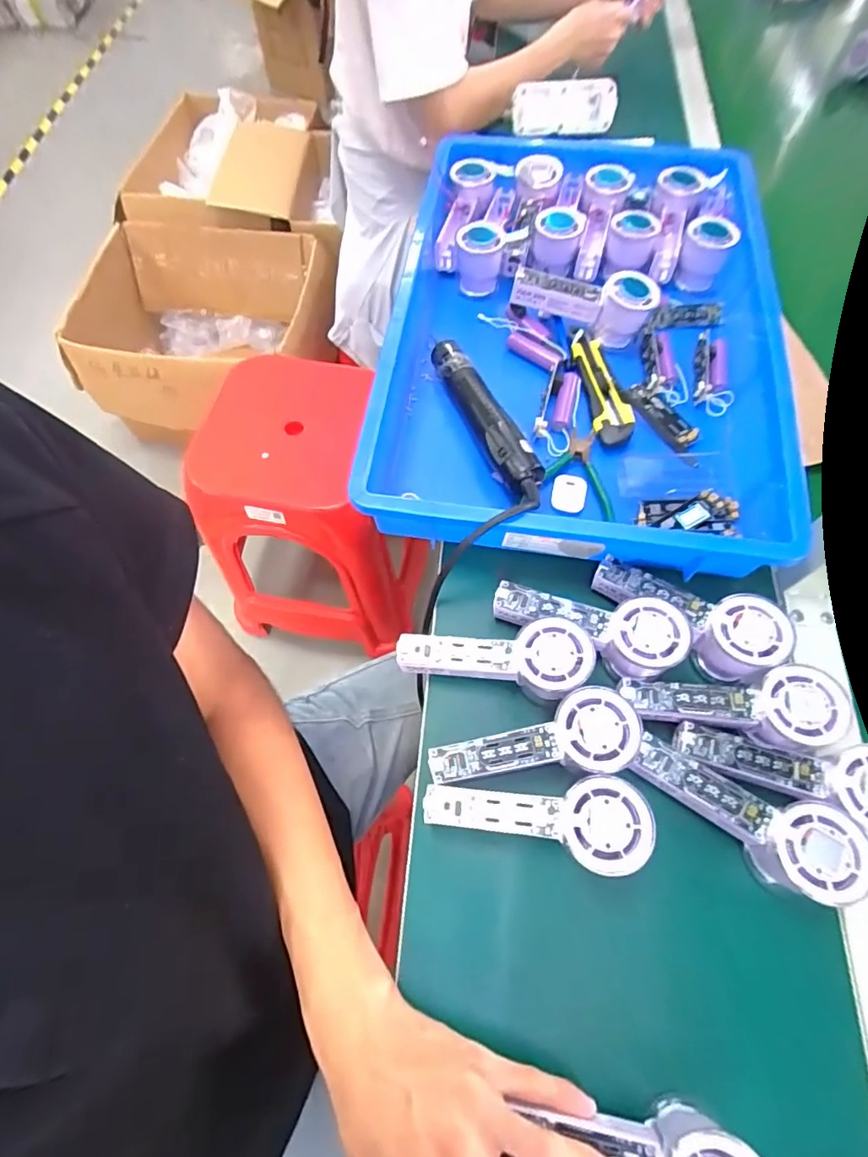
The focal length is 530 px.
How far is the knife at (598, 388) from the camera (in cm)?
55.4
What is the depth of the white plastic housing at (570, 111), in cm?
75.8
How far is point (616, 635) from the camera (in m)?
0.407
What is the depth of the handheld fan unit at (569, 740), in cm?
38.6
